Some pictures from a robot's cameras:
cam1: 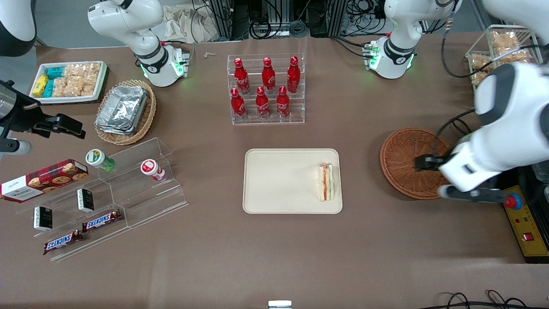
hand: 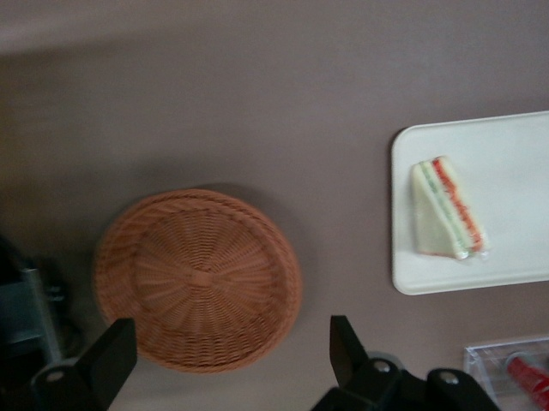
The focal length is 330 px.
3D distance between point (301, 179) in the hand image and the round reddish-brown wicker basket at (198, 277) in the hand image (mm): 218
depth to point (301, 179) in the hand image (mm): 488
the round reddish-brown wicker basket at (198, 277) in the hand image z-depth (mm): 513
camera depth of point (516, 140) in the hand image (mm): 476
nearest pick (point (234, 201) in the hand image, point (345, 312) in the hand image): point (234, 201) in the hand image
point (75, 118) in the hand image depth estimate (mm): 459
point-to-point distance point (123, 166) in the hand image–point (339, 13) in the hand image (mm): 360
